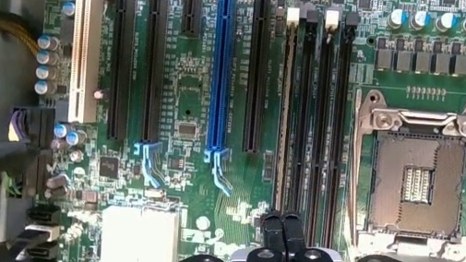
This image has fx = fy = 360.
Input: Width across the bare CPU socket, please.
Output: 2in
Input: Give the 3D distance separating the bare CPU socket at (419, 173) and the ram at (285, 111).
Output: 3in
